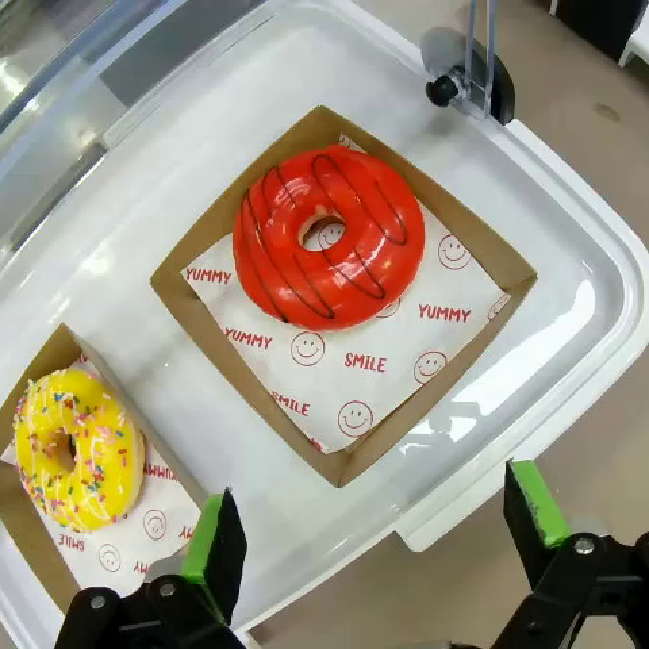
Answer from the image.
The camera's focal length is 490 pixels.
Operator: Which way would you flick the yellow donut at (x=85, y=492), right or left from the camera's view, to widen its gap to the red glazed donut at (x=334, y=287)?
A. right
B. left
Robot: B.
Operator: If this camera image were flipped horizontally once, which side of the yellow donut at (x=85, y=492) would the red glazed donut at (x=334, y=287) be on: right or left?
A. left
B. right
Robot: A.
